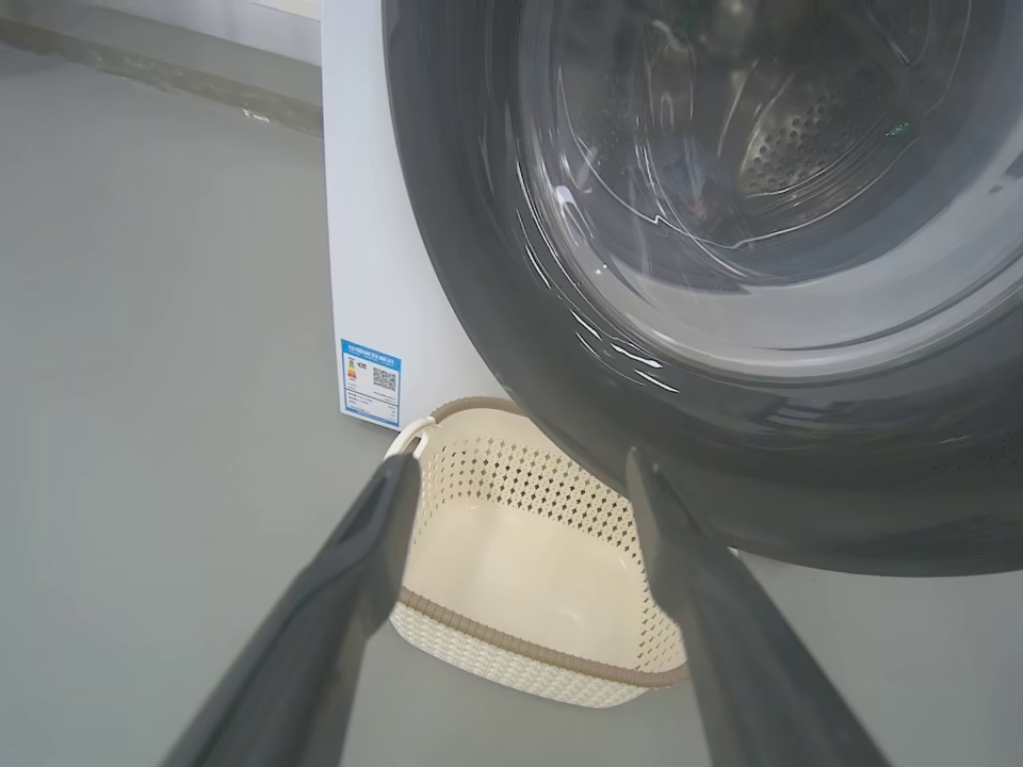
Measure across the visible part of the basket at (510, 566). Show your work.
True size ~ 25.2 cm
Opposite edges: (446, 405), (565, 701)
Size in pixels = sqrt((565 - 446)**2 + (701 - 405)**2) = 319 px
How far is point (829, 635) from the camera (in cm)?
53.4
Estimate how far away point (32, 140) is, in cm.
84.7
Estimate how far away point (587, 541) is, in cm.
55.3
